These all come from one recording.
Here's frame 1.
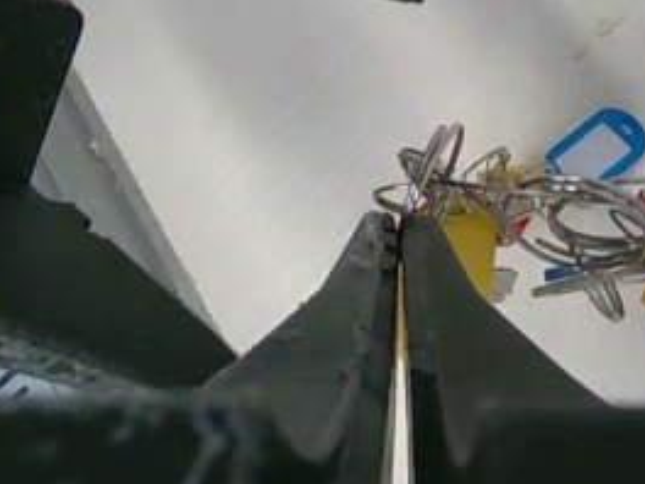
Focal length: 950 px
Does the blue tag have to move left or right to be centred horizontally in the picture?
Left
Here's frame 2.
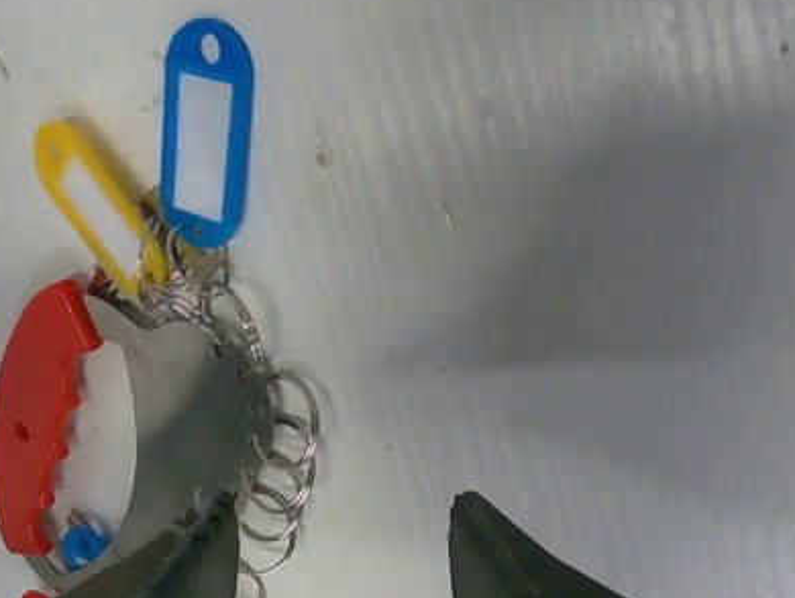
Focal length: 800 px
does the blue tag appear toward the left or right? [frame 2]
Left
